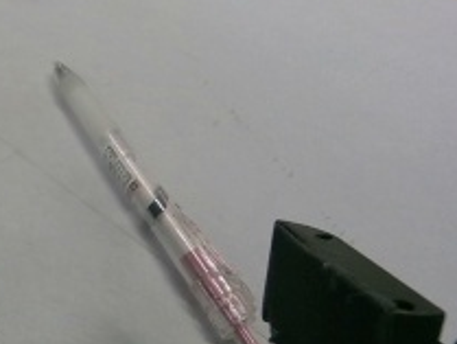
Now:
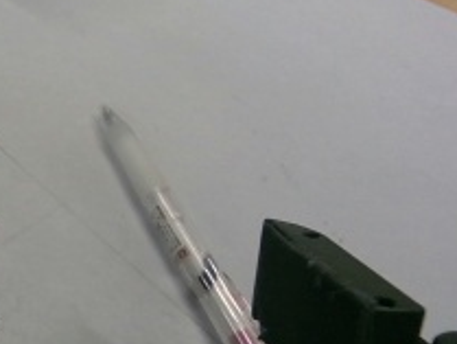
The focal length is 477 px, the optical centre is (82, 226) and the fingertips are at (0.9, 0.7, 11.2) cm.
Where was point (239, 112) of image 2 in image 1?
[190, 66]
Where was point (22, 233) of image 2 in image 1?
out of view
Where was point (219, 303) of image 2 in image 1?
[170, 228]
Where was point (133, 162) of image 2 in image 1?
[86, 111]
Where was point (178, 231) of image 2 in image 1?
[128, 166]
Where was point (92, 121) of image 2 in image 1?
[45, 76]
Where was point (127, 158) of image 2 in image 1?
[80, 108]
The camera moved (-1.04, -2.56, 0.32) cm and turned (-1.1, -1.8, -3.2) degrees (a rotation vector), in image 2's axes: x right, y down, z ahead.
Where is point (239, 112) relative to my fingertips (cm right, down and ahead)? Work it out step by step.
Match in image 1: (190, 66)
Lens distortion: small
With the camera's turn undone = (190, 66) rotated by (1.1, 1.8, 3.2) degrees = (216, 61)
Disparity in y = 61 - 112 = -51 px
Pixels from centre = 61 - 226 = -165 px
Depth = (focal length * move down - pixels from centre * move ahead) / disparity = (477 * (-2.56) - (-165) * 0.32) / (-51) = (-1221.12 - (-52.8)) / (-51) = -1168.32 / (-51) = 22.9 cm
Right of the camera = (x - centre x) * depth / focal length = (239 - 82) * 22.9 / 477 = 7.5 cm
Down from the camera = (y - centre y) * depth / focal length = (112 - 226) * 22.9 / 477 = -5.5 cm
From the fingertips = (right, down, depth) - fingertips = (7.5, -5.5, 22.9) - (0.9, 0.7, 11.2) = (6.6, -6.2, 11.7) cm
Between the fingers? no
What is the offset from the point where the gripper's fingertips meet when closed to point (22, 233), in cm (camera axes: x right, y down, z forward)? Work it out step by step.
Match in image 1: out of view, so can't triangulate
Depth by eye: about 17.4 cm
Right of the camera = (x - centre x) * depth / focal length = (22 - 82) * 17.4 / 477 = -2.2 cm
Down from the camera = (y - centre y) * depth / focal length = (233 - 226) * 17.4 / 477 = 0.3 cm
From the fingertips = (right, down, depth) - fingertips = (-2.2, 0.3, 17.4) - (0.9, 0.7, 11.2) = (-3.1, -0.4, 6.2) cm
Between the fingers? no
